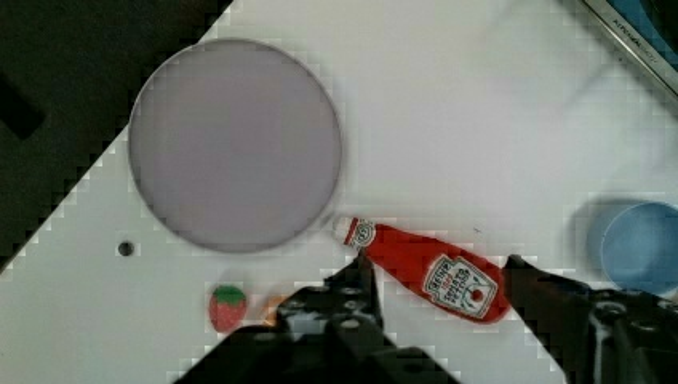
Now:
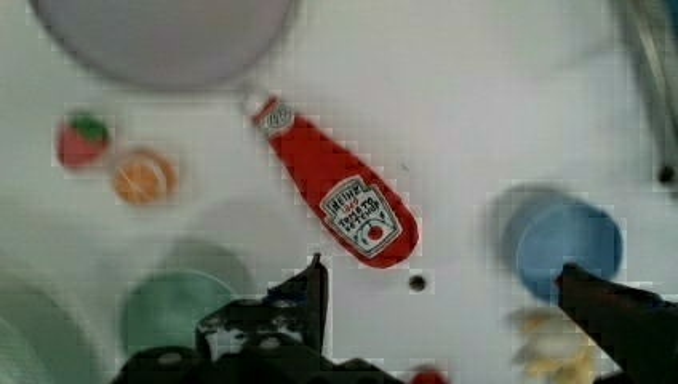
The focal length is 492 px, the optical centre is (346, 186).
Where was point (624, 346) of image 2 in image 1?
on the gripper
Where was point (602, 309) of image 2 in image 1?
on the gripper
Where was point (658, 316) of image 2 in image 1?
on the gripper
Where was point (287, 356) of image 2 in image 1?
on the gripper
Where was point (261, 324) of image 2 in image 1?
on the gripper
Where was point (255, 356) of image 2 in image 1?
on the gripper
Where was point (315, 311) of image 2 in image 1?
on the gripper
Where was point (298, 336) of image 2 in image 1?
on the gripper
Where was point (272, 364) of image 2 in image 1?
on the gripper
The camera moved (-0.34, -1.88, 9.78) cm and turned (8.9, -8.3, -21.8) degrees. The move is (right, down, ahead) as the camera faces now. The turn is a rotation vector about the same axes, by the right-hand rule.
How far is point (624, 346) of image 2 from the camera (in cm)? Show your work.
Match in image 1: it moves with the camera, so can't triangulate
Depth by eye ~ 13.3 cm
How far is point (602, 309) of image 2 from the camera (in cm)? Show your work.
Match in image 1: it moves with the camera, so can't triangulate
Depth by eye ~ 14.6 cm
